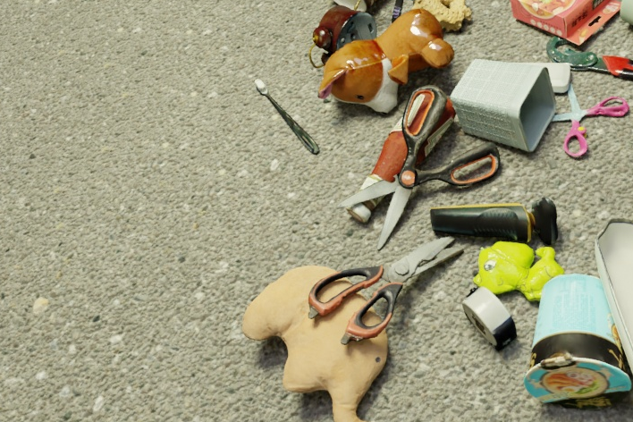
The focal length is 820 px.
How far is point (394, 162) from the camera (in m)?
1.078
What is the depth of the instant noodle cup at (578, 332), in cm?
89.5
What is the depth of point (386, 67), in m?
1.117
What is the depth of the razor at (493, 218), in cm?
103.2
